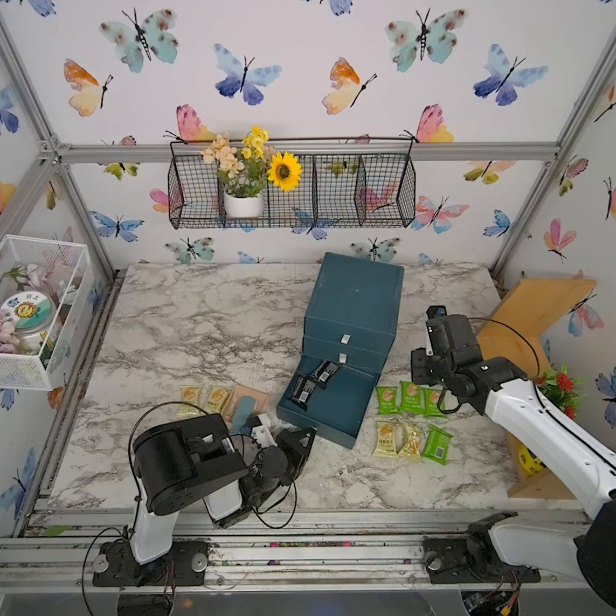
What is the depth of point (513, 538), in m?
0.601
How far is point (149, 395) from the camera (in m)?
0.971
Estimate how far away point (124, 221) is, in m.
1.126
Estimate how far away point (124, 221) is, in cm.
112.6
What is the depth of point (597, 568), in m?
0.435
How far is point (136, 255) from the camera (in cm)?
123.2
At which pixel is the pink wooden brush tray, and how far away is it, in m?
(241, 403), 0.951 m
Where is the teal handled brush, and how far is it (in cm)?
(244, 410), 93.4 cm
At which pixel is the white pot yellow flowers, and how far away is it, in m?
(248, 165), 0.869 m
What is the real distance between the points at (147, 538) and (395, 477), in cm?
51.1
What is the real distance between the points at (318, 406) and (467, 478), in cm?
34.5
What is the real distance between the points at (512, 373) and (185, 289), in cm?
88.0
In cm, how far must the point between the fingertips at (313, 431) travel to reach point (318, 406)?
7.8
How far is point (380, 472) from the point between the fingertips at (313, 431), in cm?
16.4
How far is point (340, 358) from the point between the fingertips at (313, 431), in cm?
16.9
